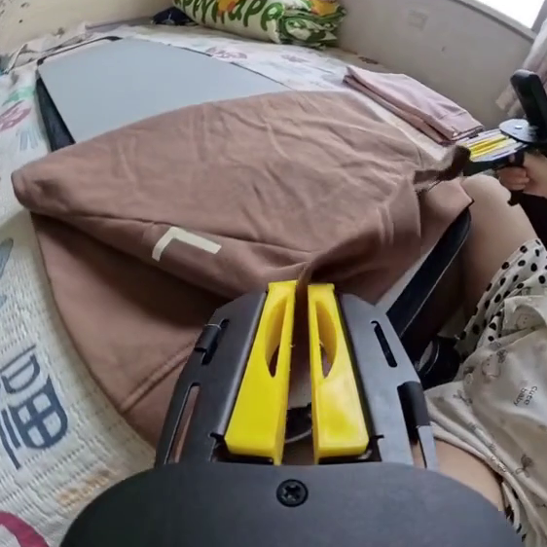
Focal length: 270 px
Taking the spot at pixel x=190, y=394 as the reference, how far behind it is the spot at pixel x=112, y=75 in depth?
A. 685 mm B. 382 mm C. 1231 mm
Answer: B. 382 mm
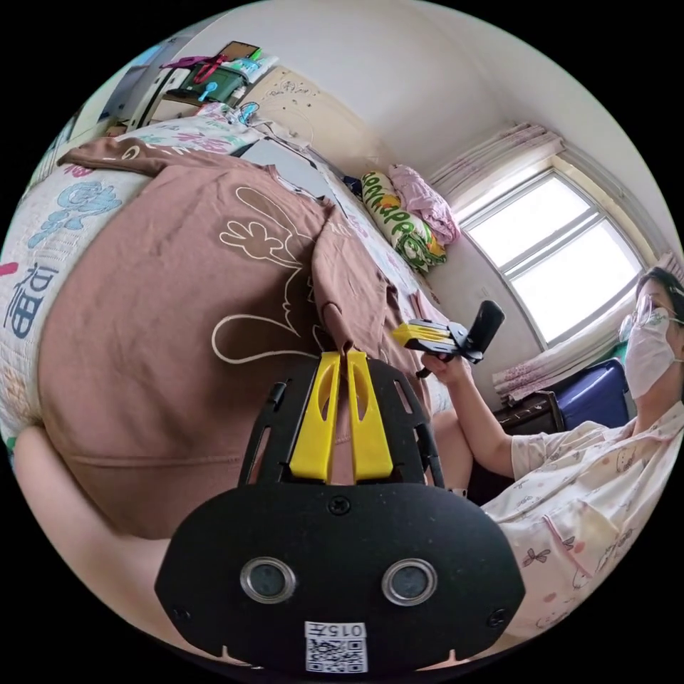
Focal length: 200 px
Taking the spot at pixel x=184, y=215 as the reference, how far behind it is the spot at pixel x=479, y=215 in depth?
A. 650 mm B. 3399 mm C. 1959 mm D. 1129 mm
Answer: D. 1129 mm
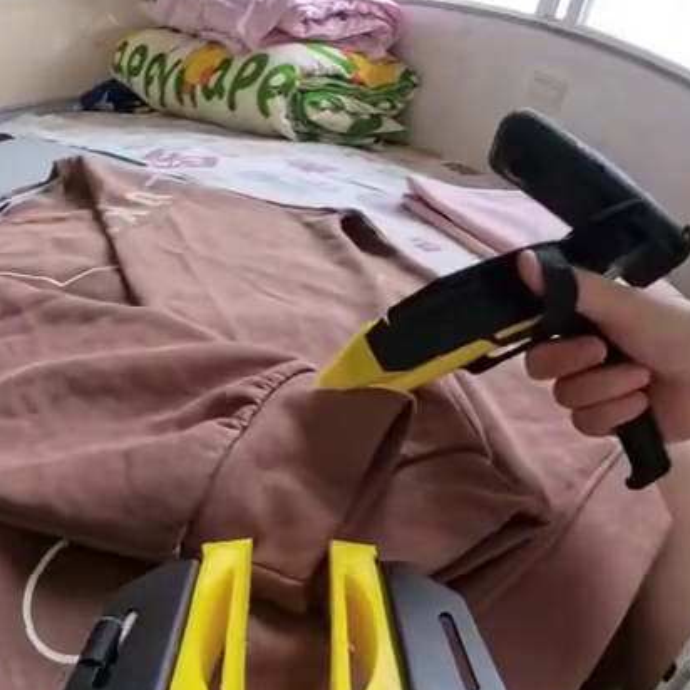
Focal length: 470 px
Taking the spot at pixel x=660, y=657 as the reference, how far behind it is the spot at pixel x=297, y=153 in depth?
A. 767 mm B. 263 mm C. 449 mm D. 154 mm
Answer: A. 767 mm
